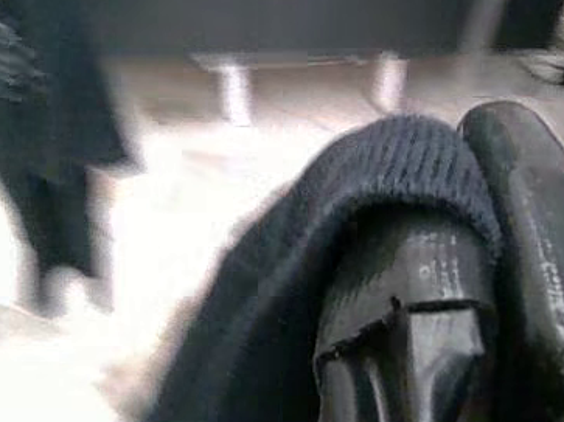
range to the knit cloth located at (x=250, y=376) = 8cm.
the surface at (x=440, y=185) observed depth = 6cm.
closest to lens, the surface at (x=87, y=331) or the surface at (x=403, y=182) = The surface at (x=403, y=182).
